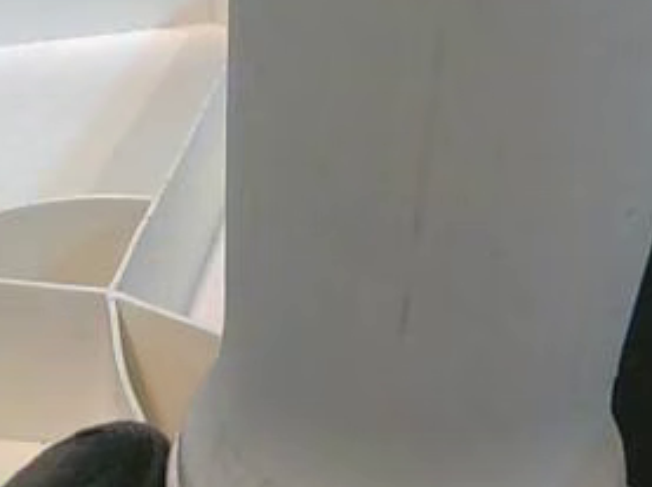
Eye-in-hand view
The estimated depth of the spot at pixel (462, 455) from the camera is 7 centimeters.
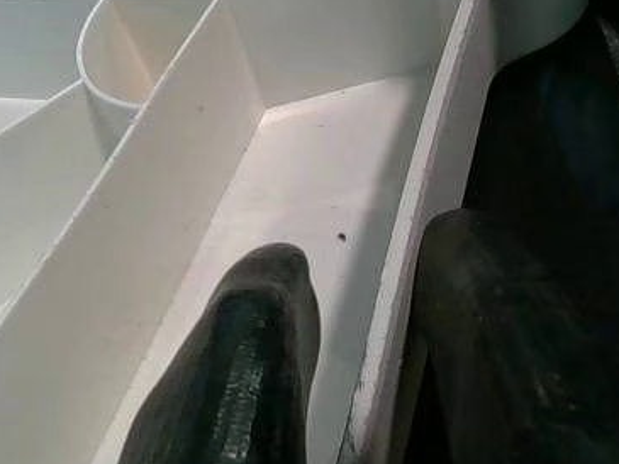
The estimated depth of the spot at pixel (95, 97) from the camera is 17 centimeters.
